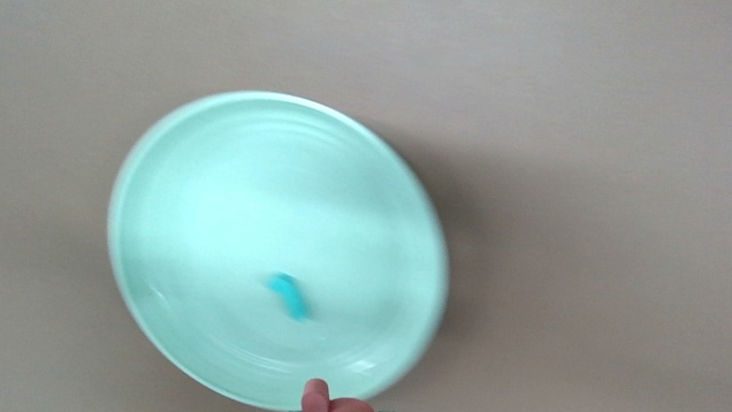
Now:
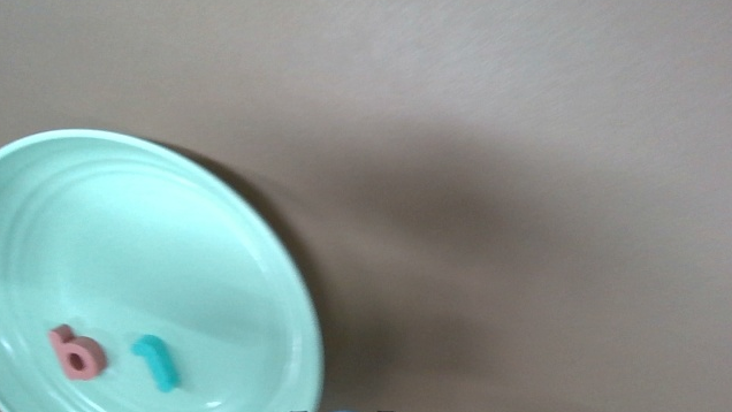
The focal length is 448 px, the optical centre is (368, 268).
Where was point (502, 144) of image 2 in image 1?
[576, 63]
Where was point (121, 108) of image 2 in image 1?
[251, 74]
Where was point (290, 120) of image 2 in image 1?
[398, 65]
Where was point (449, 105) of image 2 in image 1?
[531, 35]
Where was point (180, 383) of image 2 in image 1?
[311, 314]
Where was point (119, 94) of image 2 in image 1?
[249, 63]
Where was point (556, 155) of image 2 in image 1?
[621, 66]
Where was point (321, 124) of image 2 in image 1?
[425, 66]
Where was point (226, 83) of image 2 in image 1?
[342, 41]
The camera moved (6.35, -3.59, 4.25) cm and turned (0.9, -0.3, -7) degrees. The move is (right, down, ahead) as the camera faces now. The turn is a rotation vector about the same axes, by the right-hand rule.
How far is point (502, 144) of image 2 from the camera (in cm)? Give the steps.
Same point in image 1: (576, 63)
Lens distortion: small
With the camera's turn undone = (576, 63) rotated by (-0.9, 0.3, 7) degrees = (600, 98)
Parallax in x = 600 - 502 = 98 px
Pixels from centre = 600 - 368 = 232 px
Depth = (focal length × move right - pixels from centre × move ahead) / parallax = (448 × 6.35 - 232 × 4.25) / 98 = (2844.8 - 986) / 98 = 1858.8 / 98 = 19.0 cm
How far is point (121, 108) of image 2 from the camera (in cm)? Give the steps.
Same point in image 1: (251, 74)
Lens distortion: small
With the camera's turn undone = (251, 74) rotated by (-0.9, 0.3, 7) degrees = (278, 70)
Parallax in x = 278 - 121 = 157 px
Pixels from centre = 278 - 368 = -90 px
Depth = (focal length × move right - pixels from centre × move ahead) / parallax = (448 × 6.35 - (-90) × 4.25) / 157 = (2844.8 - (-382.5)) / 157 = 3227.3 / 157 = 20.6 cm
